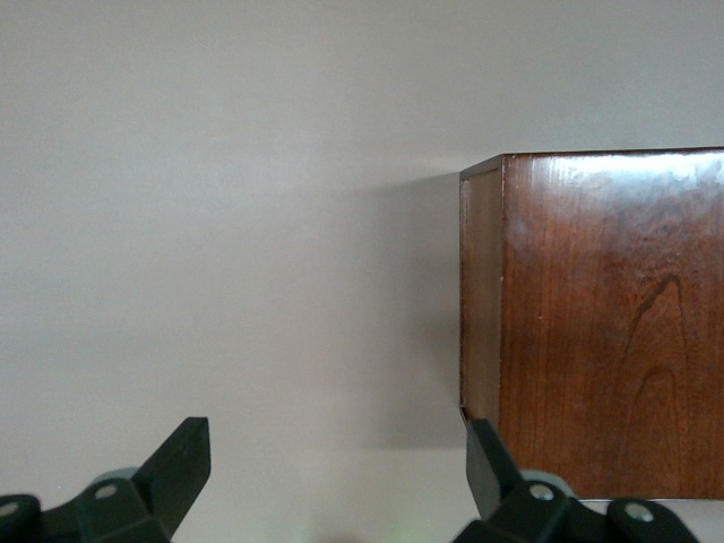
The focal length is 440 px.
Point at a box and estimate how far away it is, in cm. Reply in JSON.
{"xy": [598, 317], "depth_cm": 40.9}
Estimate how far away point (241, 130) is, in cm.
59.9
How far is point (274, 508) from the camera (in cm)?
68.6
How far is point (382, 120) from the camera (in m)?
0.592
